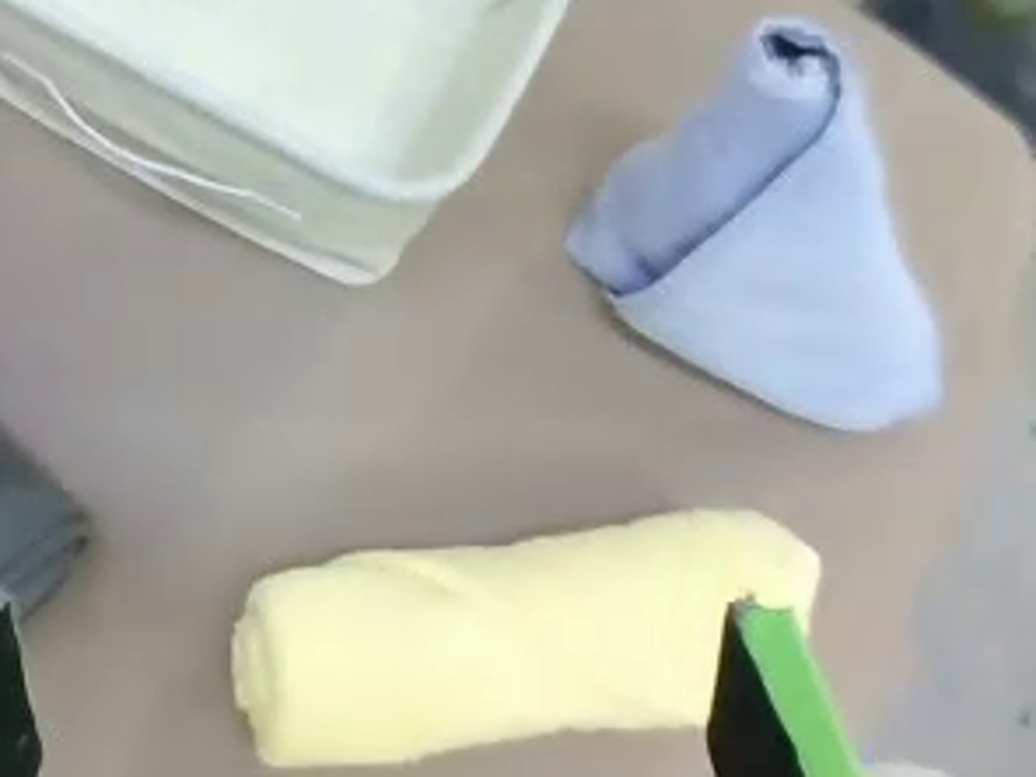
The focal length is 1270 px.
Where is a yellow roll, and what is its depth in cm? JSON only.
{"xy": [369, 652], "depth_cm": 45.0}
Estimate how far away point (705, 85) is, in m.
0.602
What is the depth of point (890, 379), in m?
0.547
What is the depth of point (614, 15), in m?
0.599
